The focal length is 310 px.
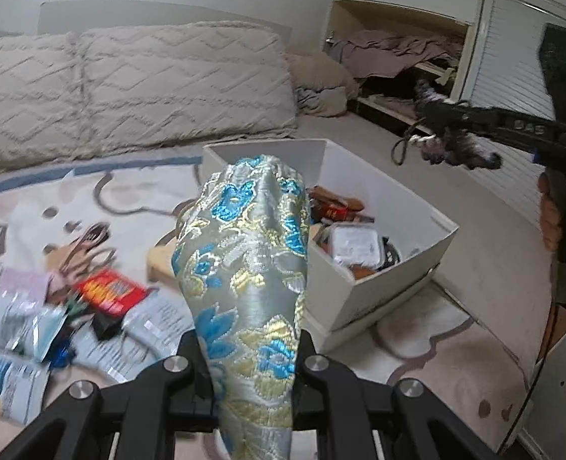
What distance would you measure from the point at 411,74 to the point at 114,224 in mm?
1496

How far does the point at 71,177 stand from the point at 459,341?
27.09 inches

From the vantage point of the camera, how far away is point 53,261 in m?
0.30

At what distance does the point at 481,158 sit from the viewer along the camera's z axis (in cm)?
20.5

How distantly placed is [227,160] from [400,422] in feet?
1.49

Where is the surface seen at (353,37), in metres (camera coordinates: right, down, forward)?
(0.401, -0.990, 1.362)

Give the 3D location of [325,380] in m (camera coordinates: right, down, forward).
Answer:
(0.012, 0.039, 0.074)

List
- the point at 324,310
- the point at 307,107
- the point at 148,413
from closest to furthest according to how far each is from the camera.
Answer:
the point at 148,413 < the point at 324,310 < the point at 307,107

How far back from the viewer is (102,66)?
2.046 feet

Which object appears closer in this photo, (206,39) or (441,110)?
(441,110)

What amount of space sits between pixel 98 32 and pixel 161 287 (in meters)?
0.77

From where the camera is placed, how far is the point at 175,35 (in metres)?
0.72

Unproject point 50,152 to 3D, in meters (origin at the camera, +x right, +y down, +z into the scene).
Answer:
(-0.507, -0.173, 0.524)

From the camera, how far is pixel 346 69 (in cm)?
141.8

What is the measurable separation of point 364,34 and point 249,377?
169.6 cm

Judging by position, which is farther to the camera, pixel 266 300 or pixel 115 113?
pixel 115 113

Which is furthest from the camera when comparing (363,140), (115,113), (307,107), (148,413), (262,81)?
(307,107)

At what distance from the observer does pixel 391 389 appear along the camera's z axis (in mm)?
75

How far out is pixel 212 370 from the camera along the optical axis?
0.244 ft

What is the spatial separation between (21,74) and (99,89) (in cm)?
22.0

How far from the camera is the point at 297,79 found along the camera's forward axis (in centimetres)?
115.7

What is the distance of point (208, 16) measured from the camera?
107.5 cm
